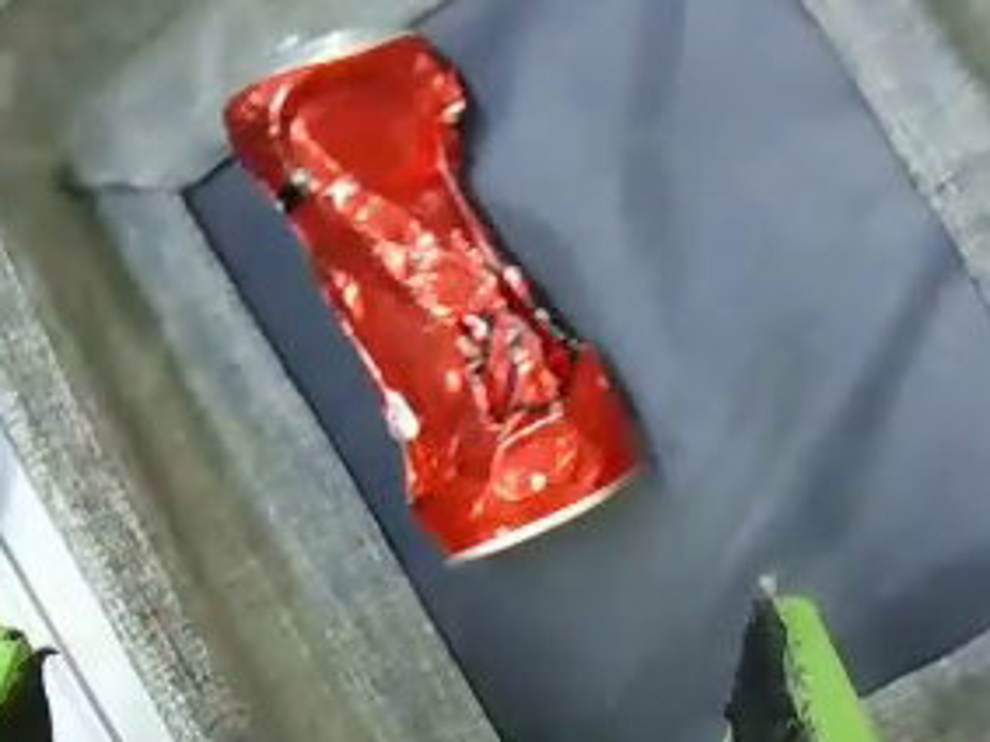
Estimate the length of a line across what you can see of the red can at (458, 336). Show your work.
Physical span: about 11.8 cm
Endpoints: (315, 50), (554, 525)
Span in pixels = sqrt((554 - 315)^2 + (525 - 50)^2) = 532 px
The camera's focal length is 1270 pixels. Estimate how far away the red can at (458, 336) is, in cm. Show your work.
Depth = focal length * physical span / span in pixels = 1270 * 11.8 / 532 = 28.2 cm
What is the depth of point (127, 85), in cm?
33.0
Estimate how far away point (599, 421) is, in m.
0.279
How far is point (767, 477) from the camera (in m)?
0.296
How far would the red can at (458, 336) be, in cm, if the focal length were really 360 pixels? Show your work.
Depth = focal length * physical span / span in pixels = 360 * 11.8 / 532 = 8.0 cm
